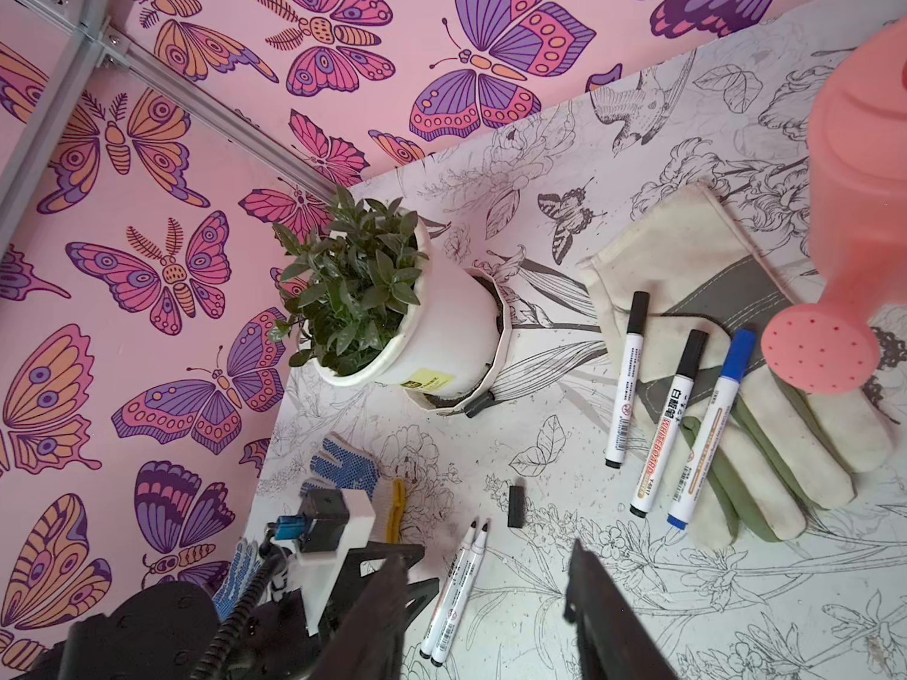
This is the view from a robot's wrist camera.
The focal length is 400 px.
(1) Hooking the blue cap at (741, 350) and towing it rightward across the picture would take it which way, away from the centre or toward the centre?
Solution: away from the centre
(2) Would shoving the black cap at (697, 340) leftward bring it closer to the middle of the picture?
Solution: yes
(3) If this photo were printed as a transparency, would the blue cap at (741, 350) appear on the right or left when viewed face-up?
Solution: right
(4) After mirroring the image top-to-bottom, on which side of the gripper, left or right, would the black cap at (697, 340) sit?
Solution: right
